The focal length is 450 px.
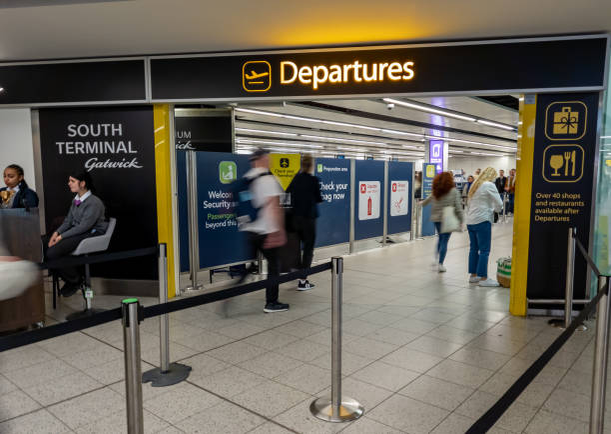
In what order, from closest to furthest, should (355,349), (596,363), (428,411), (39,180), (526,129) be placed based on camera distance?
(596,363) < (428,411) < (355,349) < (526,129) < (39,180)

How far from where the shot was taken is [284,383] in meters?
3.28

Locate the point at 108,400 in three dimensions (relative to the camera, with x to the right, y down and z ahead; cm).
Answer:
(-133, 123, 302)

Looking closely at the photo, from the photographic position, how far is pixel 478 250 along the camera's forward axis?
6559 mm

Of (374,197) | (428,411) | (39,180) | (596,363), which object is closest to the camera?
(596,363)

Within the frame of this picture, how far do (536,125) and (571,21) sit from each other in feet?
3.31

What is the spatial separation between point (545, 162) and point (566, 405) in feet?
8.47

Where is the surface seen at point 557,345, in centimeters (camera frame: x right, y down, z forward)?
(96, 49, 171)

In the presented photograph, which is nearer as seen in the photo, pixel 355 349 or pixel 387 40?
pixel 355 349

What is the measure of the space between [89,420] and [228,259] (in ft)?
11.8

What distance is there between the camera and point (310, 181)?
554 centimetres

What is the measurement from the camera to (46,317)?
15.7 feet

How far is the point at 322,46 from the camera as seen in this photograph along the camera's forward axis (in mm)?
4918

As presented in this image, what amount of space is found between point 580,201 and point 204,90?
4.22 metres

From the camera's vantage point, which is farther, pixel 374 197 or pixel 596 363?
pixel 374 197

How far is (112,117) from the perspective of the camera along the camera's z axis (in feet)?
18.2

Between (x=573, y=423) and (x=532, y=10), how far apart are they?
316 cm

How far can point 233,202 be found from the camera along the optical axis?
20.9 ft

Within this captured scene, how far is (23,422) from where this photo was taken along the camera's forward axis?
275 cm

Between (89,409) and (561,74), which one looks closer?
(89,409)

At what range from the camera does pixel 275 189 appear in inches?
182

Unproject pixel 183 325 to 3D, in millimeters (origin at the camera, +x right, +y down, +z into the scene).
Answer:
(-1245, 1103, 4574)

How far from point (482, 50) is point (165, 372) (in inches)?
166
